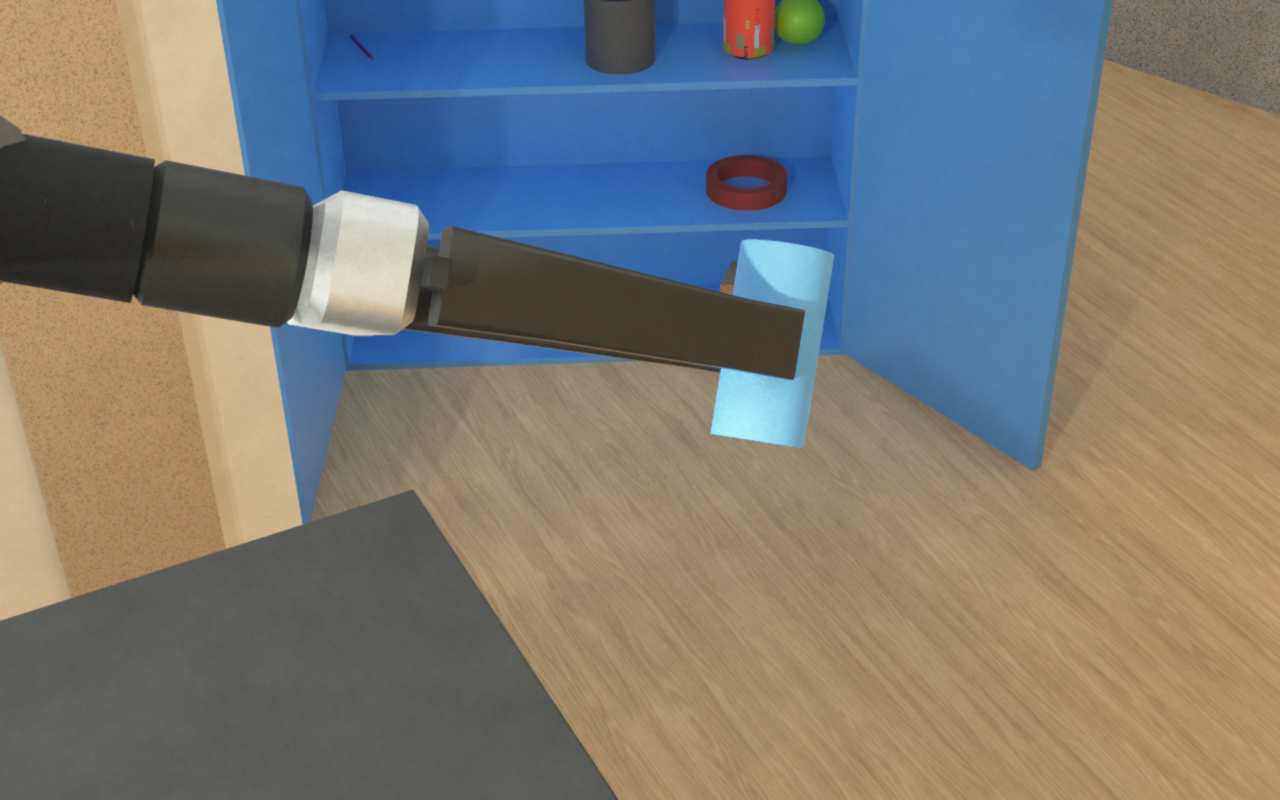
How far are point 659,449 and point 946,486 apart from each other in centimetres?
34.7

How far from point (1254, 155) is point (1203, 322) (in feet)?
1.68

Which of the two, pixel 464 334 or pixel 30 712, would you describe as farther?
pixel 30 712

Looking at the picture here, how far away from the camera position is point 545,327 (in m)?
0.50

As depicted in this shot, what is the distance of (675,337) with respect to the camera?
52.6cm

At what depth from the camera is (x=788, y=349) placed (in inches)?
21.48

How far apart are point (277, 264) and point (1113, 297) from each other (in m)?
2.03

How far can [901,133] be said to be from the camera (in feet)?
6.64

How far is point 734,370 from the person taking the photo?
21.48 inches

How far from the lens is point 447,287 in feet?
1.59

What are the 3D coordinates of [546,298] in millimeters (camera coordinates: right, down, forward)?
(-27, -29, 501)

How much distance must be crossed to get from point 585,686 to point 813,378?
4.152 ft

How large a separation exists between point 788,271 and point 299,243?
15.5 cm

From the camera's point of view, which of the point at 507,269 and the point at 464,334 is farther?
the point at 464,334

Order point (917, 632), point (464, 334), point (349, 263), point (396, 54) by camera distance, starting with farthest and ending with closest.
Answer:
point (396, 54) → point (917, 632) → point (464, 334) → point (349, 263)

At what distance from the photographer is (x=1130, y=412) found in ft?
7.09

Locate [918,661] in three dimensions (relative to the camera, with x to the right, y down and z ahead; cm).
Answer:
(29.1, 27.3, 181.0)

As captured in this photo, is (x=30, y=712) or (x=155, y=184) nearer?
(x=155, y=184)

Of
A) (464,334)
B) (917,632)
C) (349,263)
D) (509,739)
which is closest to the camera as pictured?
(349,263)

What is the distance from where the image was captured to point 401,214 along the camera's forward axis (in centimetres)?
48.6

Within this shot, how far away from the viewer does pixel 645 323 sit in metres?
0.52

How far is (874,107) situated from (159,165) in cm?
162.1

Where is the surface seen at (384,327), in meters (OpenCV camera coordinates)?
(-0.072, -0.020, 0.488)
